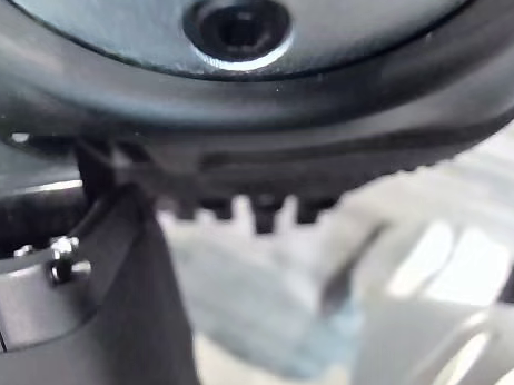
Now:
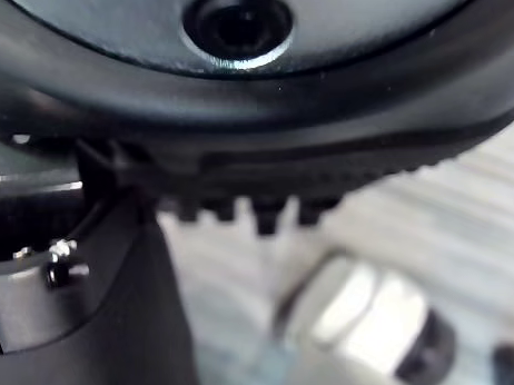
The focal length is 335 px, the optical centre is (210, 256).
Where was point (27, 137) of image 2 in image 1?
on the gripper
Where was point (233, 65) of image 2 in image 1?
moved
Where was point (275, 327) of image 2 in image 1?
[323, 305]
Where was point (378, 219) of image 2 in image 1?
[429, 192]
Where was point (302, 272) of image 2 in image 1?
[348, 249]
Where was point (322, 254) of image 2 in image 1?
[369, 229]
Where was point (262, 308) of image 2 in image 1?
[307, 287]
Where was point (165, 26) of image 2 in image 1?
moved
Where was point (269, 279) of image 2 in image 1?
[314, 258]
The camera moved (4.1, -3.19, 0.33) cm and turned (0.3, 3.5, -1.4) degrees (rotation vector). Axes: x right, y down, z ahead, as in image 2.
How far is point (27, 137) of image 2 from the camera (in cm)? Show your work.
In image 1: it moves with the camera, so can't triangulate
Depth ≈ 5.7 cm
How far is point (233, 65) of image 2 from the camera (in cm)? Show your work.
In image 1: it moved, so can't triangulate
Depth ≈ 4.8 cm
